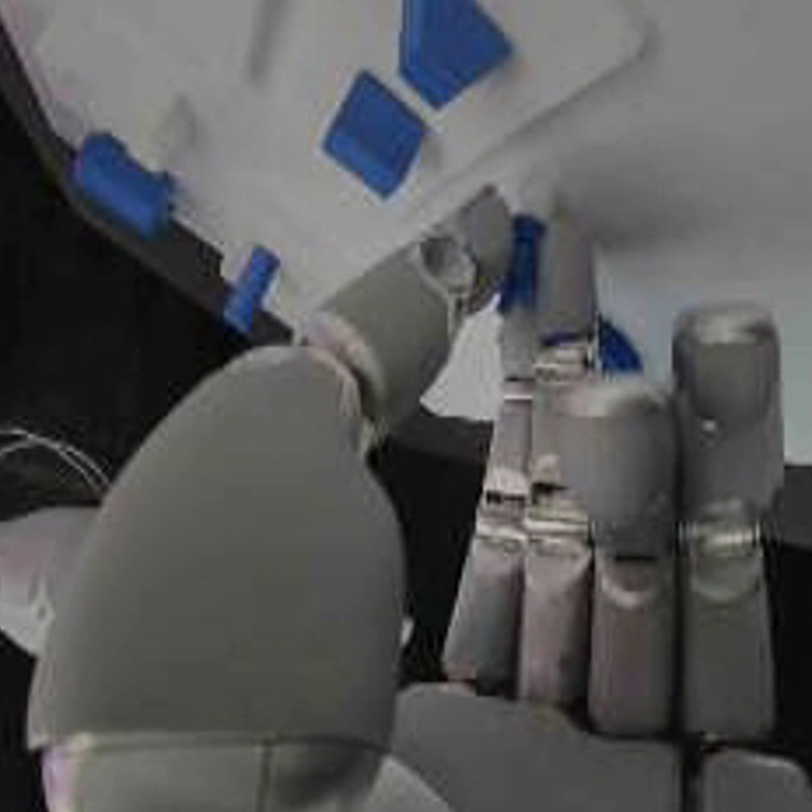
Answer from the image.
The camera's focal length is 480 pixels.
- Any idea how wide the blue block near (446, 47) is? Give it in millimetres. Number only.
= 18
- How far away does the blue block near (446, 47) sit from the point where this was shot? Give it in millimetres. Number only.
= 75
